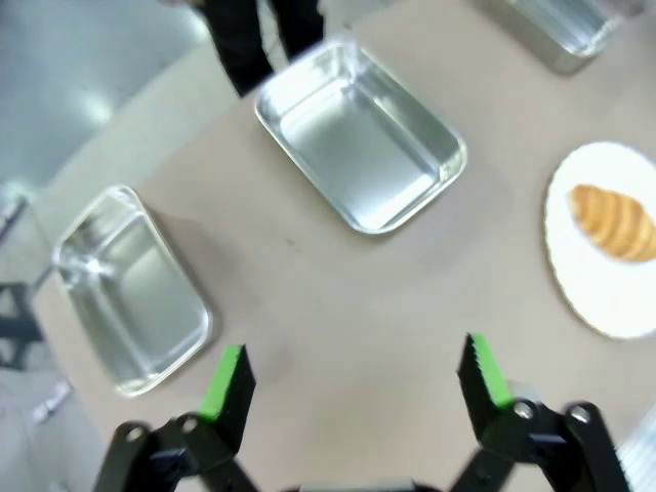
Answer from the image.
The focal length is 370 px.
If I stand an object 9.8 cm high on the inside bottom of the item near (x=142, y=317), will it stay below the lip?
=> no
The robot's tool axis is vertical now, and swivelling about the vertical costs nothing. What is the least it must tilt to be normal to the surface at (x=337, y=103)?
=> 3°
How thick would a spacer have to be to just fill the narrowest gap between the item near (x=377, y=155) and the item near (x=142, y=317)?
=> 13.7 cm
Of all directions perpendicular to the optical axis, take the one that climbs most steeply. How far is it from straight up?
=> 78°
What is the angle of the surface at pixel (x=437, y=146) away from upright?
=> 13°
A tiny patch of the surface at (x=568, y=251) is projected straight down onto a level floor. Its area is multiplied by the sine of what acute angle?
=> 84°
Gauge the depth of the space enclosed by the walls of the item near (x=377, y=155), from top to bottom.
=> 4.9 cm
